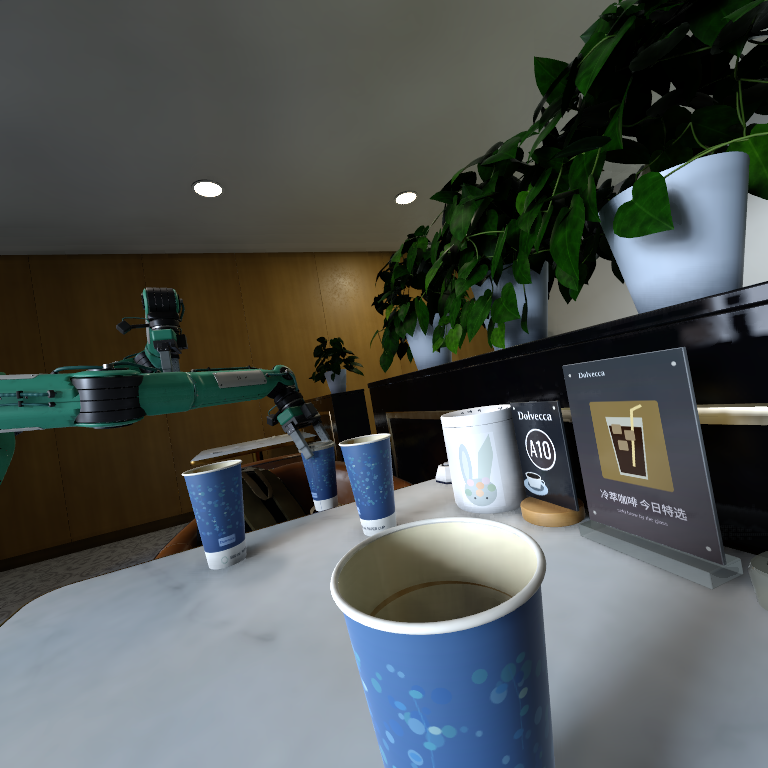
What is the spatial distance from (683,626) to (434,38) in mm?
2613

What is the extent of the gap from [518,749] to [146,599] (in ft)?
1.846

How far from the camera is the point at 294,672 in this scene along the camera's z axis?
1.027ft

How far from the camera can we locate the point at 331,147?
2598 mm

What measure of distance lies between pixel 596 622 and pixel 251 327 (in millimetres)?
4136

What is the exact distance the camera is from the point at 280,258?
4179 mm

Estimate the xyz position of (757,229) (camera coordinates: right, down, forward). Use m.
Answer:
(3.123, -1.292, 2.973)

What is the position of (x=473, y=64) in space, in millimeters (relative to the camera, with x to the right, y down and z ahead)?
(531, -1895, 2108)

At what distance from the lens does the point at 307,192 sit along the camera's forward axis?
122.01 inches

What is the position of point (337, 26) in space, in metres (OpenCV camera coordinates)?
(-0.230, -1.771, 1.761)

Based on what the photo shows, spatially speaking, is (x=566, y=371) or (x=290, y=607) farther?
(x=566, y=371)

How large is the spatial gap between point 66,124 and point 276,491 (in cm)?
255.0

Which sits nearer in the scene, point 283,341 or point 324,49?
point 324,49

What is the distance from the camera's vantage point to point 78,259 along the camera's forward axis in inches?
136.21

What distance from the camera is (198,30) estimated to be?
1.672 metres

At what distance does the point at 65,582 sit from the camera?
2588 mm

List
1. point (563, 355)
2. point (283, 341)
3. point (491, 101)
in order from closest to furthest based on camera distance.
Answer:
point (563, 355) < point (491, 101) < point (283, 341)

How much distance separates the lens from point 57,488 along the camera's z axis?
3.260m

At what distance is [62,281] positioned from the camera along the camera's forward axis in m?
3.399

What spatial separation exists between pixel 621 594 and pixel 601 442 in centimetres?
16.6

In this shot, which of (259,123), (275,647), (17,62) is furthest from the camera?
(259,123)

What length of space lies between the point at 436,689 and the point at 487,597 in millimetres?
79

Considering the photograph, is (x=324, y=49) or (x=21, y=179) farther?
(x=21, y=179)
